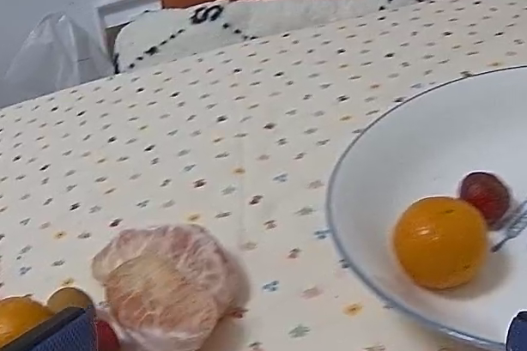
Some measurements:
**Question:** Measure the straight-line distance from the small dark red fruit near (482, 188) to the orange near (439, 235). Measure in cm. Leave out the unit.
**Answer:** 4.7

**Question:** I'm about to grab the orange near (439, 235). How wide is it (cm)? Leave out the unit.
**Answer:** 4.0

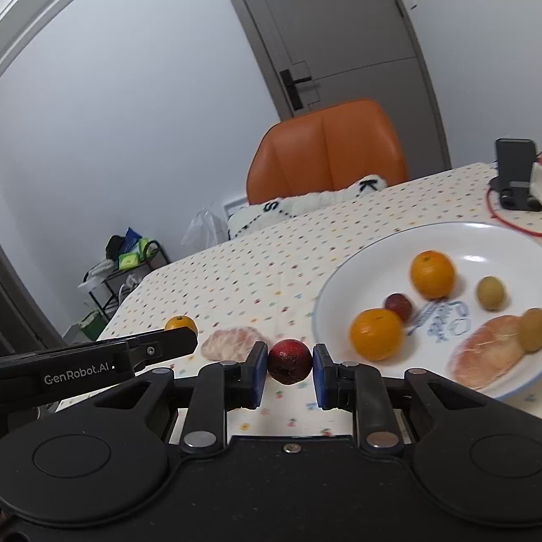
**Question:** Measure the straight-line distance from the small orange near (377, 330) to the white plate near (534, 277). Measure in cm. Leave out the unit.
**Answer:** 14.5

**Question:** I'm about to grab the small orange near (377, 330). How wide is it (cm)? Leave out the unit.
**Answer:** 3.9

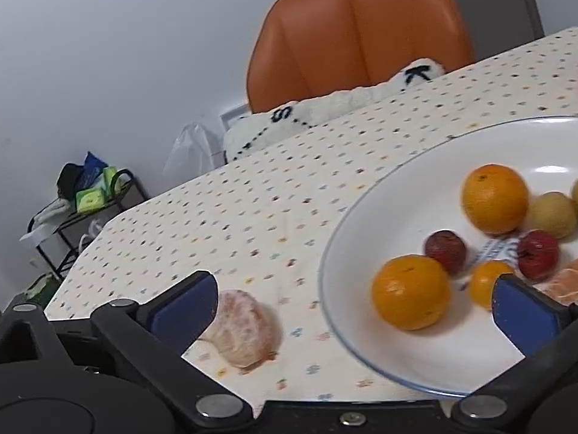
**Question:** Measure the straight-line distance from the small orange near (411, 286) to the dark red fruit near (538, 251). Measure in cm. Leave out the unit.
**Answer:** 6.7

